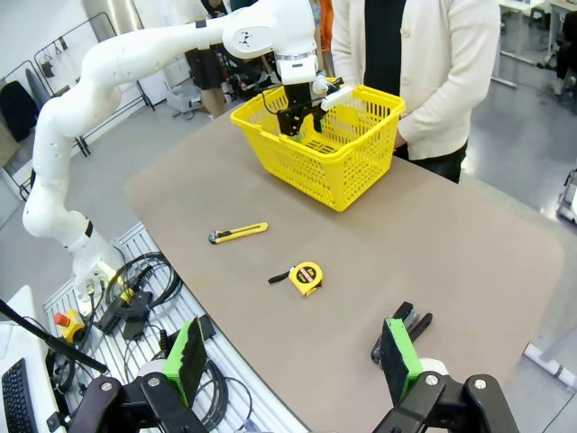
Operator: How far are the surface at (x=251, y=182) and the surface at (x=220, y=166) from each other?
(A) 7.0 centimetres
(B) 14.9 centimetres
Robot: B
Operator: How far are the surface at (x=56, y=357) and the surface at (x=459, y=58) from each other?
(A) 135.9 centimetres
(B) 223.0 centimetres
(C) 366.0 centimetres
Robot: A
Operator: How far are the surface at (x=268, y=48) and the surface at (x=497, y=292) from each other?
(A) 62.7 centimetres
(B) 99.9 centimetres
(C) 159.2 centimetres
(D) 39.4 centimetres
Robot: A
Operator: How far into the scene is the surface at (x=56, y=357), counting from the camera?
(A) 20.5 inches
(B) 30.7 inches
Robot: B
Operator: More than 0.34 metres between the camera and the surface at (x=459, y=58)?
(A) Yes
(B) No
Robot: A
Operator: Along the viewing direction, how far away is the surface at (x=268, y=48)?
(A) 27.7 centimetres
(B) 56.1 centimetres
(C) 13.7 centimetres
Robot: B
